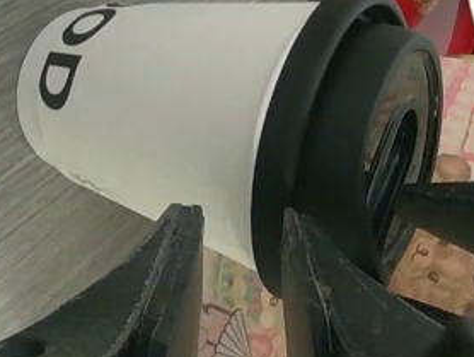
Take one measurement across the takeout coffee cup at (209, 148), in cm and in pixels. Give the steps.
Actual size ≈ 12.9 cm
Endpoints: (43, 160), (436, 134)
Apparent size = √((436 − 43)² + (160 − 134)²) = 394 px
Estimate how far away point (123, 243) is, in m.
0.28
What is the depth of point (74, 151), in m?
0.21
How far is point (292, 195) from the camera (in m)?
0.15
